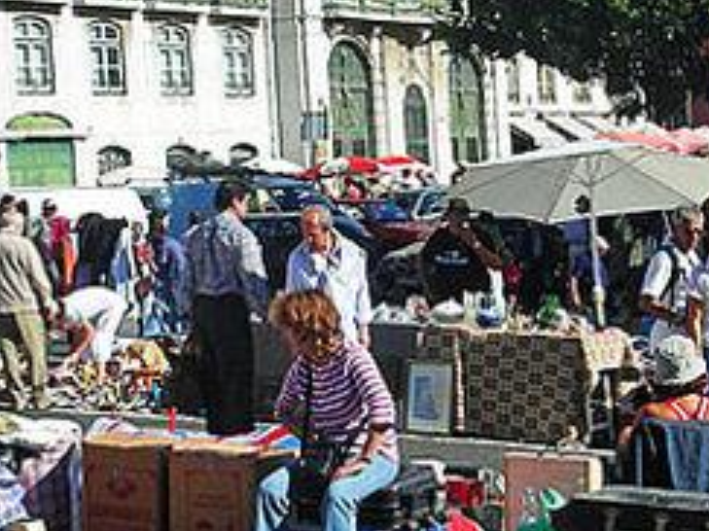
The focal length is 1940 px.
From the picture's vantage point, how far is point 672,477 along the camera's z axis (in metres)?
9.26

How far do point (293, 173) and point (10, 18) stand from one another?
747 centimetres

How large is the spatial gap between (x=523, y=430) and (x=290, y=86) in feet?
114

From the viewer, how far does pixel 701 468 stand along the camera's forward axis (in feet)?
30.3

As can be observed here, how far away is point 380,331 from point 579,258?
7649 mm

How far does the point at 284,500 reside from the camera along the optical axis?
9653 mm

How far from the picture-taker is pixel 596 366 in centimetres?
1391

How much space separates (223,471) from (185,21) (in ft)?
119

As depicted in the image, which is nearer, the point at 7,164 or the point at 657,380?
the point at 657,380

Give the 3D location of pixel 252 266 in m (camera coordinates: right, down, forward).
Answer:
(-0.67, 0.01, 12.79)

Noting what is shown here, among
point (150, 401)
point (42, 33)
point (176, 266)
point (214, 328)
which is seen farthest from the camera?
point (42, 33)

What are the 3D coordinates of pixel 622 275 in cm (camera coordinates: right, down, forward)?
(297, 11, 2160)

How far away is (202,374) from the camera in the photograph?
13278 mm

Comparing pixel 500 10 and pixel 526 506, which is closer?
pixel 526 506

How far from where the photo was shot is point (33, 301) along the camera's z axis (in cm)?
1574

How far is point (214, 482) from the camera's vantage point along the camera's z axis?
9982 millimetres

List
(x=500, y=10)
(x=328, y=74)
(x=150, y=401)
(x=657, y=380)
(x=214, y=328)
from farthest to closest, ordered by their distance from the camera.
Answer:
(x=328, y=74) → (x=500, y=10) → (x=150, y=401) → (x=214, y=328) → (x=657, y=380)

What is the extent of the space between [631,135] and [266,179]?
21.5 ft

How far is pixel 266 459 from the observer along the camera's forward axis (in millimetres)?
9833

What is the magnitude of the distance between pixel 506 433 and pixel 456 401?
0.50m

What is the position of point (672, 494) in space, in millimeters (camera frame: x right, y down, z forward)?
(1450, 1045, 8879)

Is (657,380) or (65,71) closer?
(657,380)

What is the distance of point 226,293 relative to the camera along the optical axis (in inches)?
509
